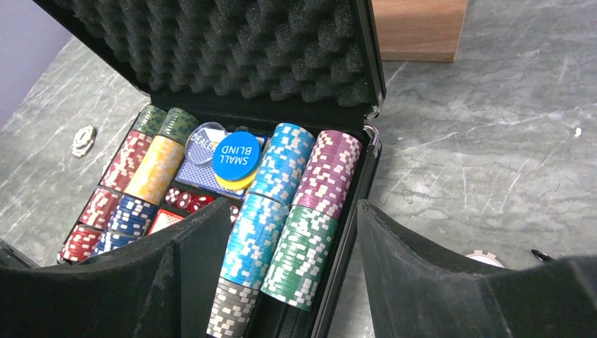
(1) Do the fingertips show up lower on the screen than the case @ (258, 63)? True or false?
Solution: true
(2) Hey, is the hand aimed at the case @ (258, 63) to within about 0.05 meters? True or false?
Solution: true
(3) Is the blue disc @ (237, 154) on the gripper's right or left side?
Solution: left
